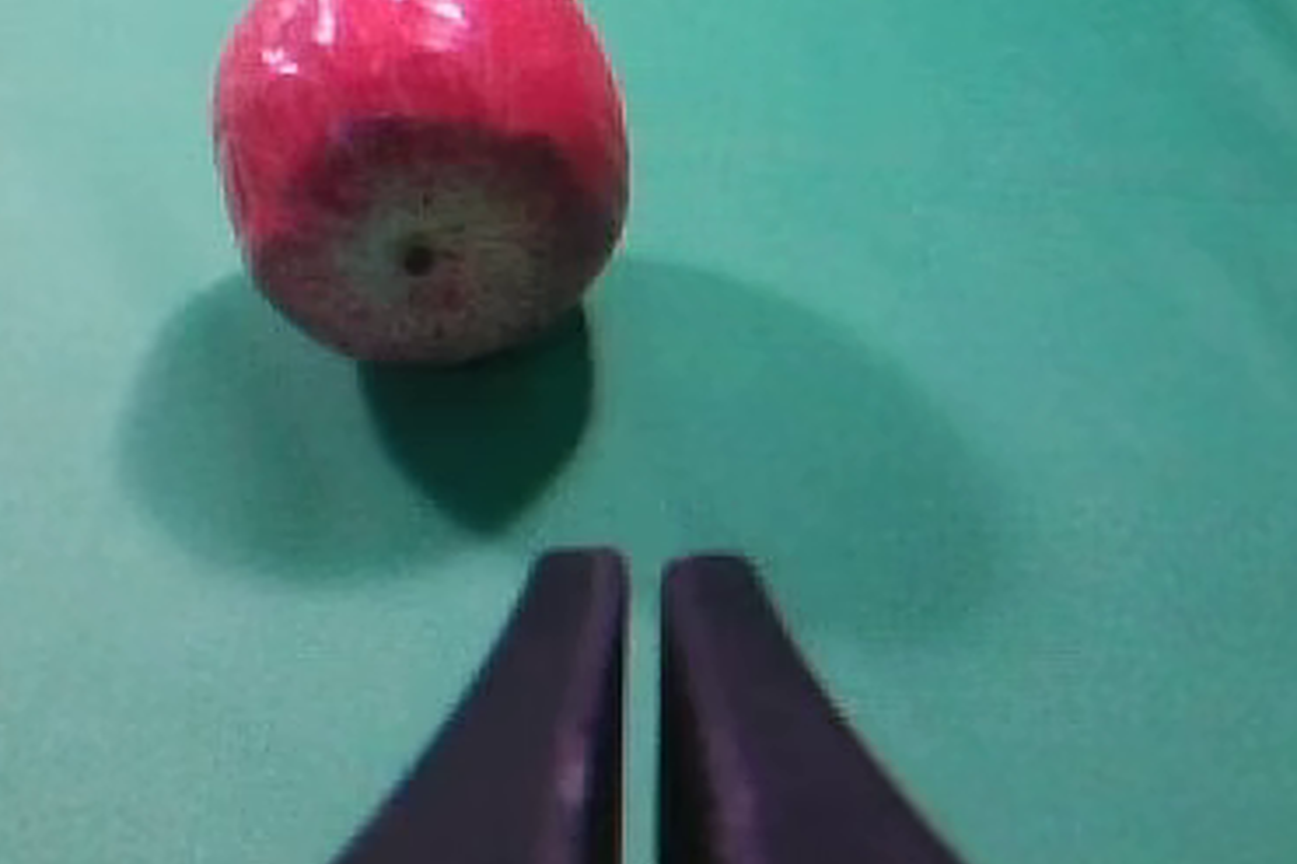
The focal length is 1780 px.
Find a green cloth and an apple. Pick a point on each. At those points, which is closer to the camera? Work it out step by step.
Green cloth: at (1179, 292), depth: about 37.2 cm
Apple: at (417, 113), depth: about 29.7 cm
Comparison: 29.7 < 37.2
Closer to the camera: apple
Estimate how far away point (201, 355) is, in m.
0.35
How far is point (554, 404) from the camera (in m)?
0.34
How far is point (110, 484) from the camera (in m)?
0.32
